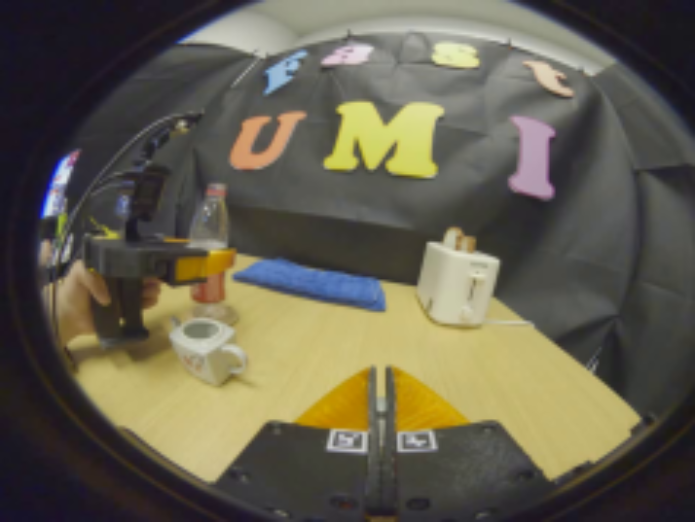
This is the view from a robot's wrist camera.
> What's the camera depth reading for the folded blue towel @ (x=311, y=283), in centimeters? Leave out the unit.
53.3
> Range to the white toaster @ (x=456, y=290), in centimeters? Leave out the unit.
40.0
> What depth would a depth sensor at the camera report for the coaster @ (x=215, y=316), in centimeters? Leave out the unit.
32.9
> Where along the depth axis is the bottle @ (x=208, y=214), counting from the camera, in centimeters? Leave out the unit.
28.2
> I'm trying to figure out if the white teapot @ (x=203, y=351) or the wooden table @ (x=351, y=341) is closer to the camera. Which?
white teapot
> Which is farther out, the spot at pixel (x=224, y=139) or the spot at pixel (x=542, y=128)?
spot at pixel (x=224, y=139)
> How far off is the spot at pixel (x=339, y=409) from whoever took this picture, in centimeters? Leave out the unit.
8.8
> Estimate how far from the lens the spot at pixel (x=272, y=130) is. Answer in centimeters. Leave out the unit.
76.9
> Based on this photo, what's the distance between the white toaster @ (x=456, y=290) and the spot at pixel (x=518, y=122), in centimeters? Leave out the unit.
64.7
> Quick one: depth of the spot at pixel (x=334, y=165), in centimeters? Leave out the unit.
69.9
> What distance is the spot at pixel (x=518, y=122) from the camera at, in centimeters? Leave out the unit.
44.5
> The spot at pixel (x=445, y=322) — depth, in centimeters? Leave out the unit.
41.7
